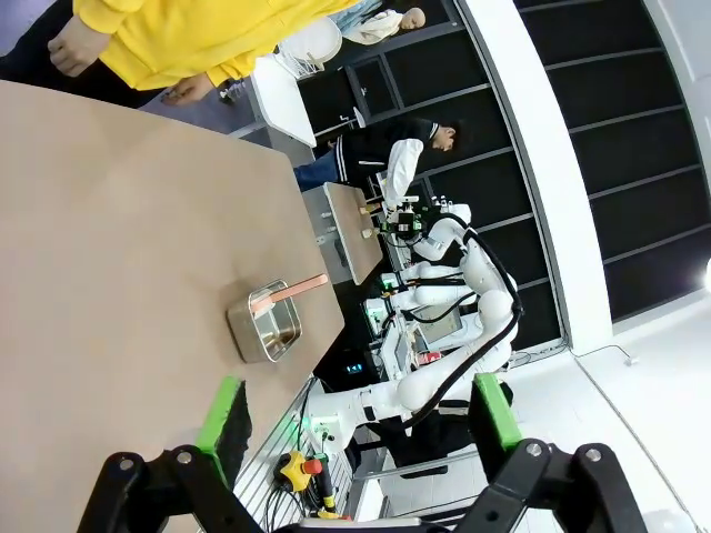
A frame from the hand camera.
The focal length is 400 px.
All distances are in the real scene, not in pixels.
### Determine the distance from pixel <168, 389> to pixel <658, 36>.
The segment joining pixel <168, 389> and pixel <658, 36> has a length of 509.6 cm.

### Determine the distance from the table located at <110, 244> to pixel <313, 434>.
The distance of the table located at <110, 244> from pixel <313, 434> is about 86.5 cm.

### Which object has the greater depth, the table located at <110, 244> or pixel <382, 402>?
Depth comparison of the table located at <110, 244> and pixel <382, 402>: the farther is pixel <382, 402>.

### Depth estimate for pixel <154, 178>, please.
The z-distance from the camera to pixel <154, 178> is 56.6 cm.

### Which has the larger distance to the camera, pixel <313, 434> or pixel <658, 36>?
Between pixel <313, 434> and pixel <658, 36>, the one lying at greater depth is pixel <658, 36>.

